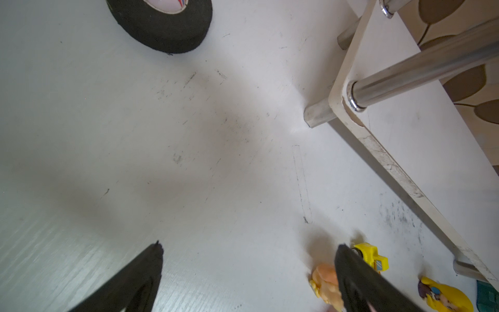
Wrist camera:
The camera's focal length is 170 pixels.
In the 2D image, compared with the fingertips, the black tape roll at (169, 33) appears higher.
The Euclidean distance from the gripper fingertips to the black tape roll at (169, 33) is 17 cm.
